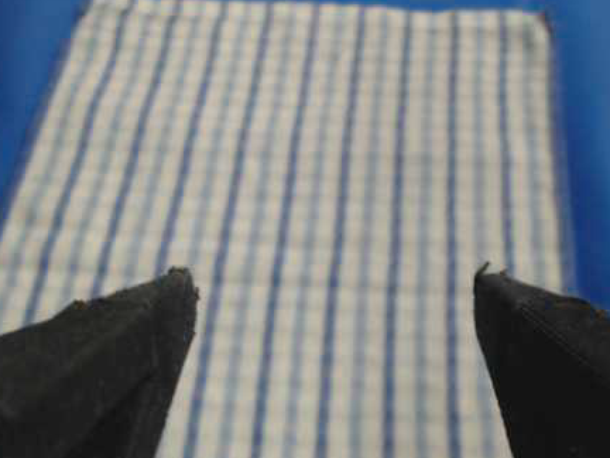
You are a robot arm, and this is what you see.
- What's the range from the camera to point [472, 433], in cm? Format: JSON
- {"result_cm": 34.8}
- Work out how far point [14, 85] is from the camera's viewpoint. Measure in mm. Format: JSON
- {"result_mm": 484}
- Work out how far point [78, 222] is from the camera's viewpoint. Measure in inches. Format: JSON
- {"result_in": 16.5}
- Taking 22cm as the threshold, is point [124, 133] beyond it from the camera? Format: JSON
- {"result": true}
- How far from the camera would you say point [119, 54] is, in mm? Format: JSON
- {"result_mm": 501}
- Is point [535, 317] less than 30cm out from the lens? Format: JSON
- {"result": true}
